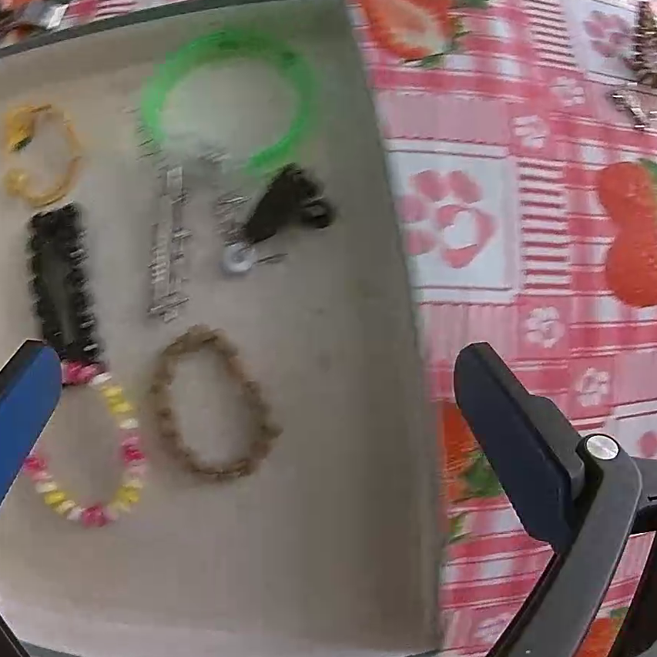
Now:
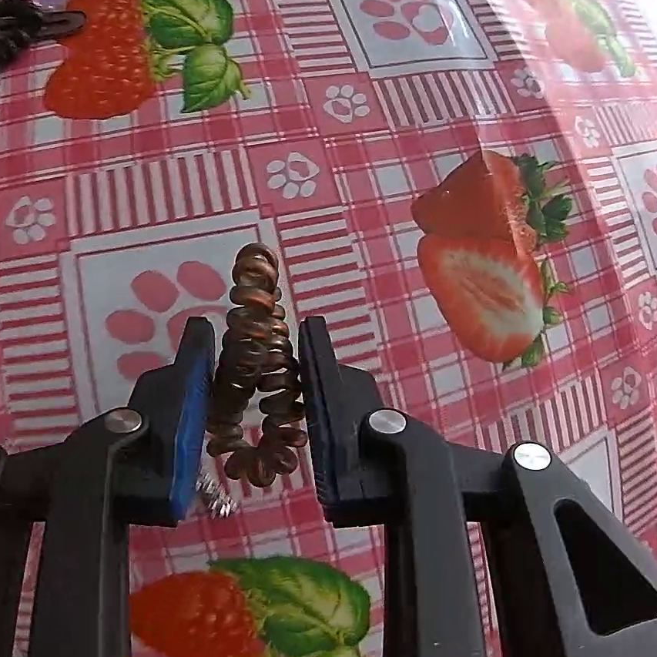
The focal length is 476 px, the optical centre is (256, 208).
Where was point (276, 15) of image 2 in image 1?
out of view
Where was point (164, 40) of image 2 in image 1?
out of view
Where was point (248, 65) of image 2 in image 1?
out of view
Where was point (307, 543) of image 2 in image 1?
out of view
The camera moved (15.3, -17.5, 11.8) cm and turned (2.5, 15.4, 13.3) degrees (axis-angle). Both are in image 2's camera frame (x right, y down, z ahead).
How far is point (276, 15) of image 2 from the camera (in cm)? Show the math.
Same point in image 1: out of view, so can't triangulate
Depth by eye: about 20.3 cm
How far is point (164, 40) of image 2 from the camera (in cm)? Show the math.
Same point in image 1: out of view, so can't triangulate
Depth by eye: about 19.3 cm
